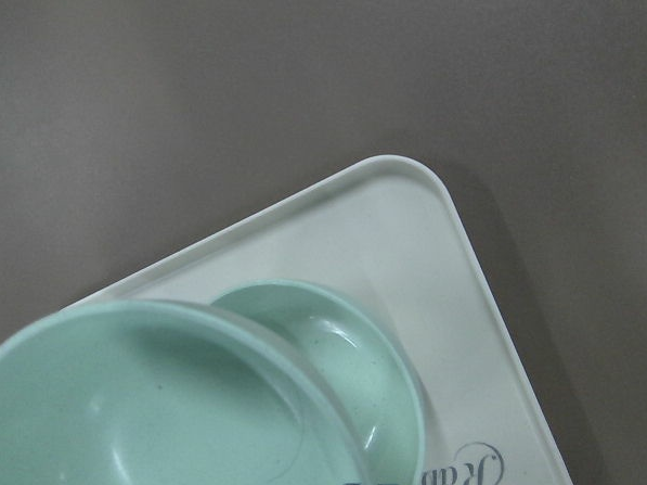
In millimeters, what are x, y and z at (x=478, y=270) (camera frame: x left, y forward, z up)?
(-76, 244, -14)

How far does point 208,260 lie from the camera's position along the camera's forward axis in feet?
1.021

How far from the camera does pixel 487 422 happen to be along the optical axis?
254 mm

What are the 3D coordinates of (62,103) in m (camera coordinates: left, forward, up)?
(0.179, 0.346, 0.095)

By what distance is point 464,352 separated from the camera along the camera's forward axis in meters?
0.255

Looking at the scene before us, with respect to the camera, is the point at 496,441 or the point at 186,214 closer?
the point at 496,441

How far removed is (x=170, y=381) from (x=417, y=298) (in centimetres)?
13.1

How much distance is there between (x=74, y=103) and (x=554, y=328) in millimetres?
327

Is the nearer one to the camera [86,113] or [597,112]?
[597,112]

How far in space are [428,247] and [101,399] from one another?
0.163 m

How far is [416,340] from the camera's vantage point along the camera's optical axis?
0.868ft

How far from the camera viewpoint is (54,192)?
0.358 meters

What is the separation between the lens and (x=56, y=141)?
1.153 feet

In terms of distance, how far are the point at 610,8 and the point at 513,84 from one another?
0.161ft

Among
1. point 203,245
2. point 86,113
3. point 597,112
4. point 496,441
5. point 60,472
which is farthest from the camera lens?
point 86,113

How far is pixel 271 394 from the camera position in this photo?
19.1cm

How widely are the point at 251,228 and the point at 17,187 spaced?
20.2cm

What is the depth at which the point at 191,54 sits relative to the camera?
30.1 cm

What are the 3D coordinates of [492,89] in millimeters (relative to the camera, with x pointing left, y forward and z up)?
(-81, 238, 73)

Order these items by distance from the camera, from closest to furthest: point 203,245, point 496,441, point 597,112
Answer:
1. point 597,112
2. point 496,441
3. point 203,245

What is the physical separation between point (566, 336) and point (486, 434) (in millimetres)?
65

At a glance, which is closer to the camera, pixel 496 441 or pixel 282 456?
pixel 282 456

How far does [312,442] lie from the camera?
0.616 feet
